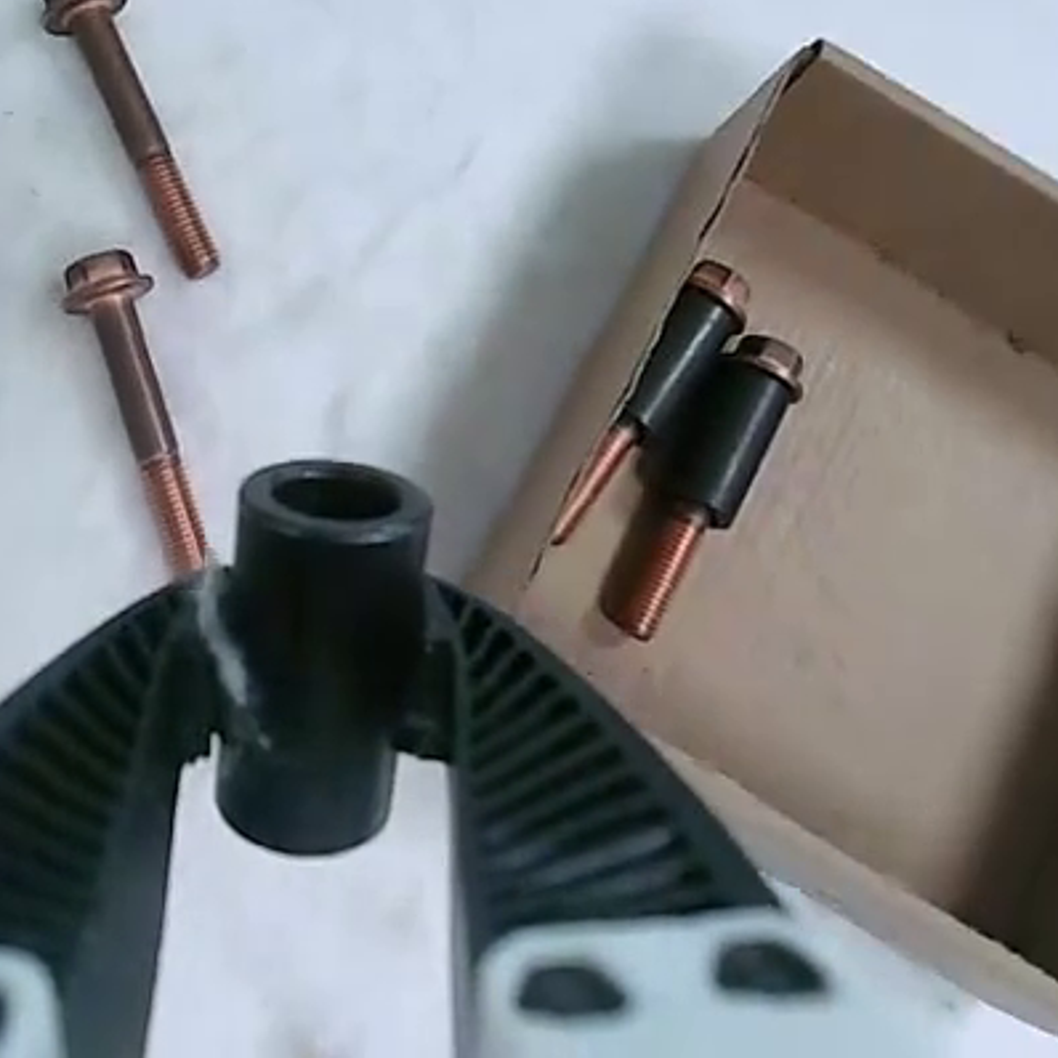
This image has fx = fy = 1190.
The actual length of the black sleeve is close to 42 millimetres.
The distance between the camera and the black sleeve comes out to 122 millimetres.
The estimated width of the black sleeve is 22 millimetres.
